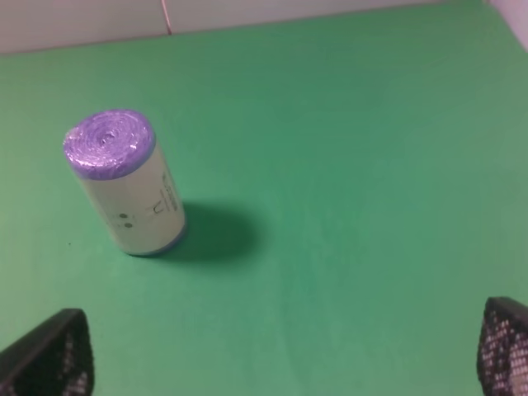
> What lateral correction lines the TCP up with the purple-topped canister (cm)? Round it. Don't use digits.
Left by eleven centimetres.
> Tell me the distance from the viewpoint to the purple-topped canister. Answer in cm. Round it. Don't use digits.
Thirty-five centimetres.
